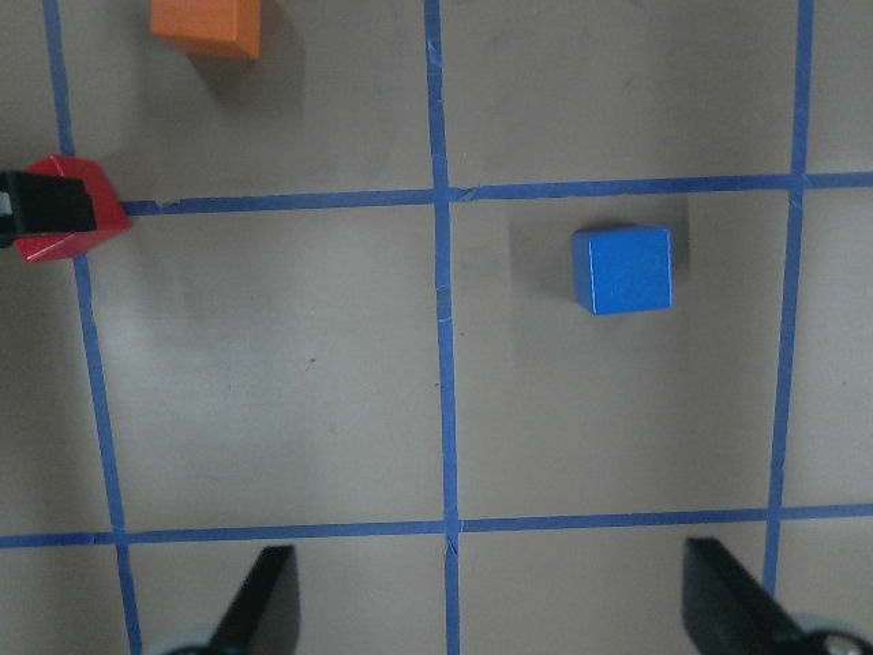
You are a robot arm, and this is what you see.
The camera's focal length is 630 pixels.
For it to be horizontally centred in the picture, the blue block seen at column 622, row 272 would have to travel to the left.
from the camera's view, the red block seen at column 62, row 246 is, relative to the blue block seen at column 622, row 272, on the left.
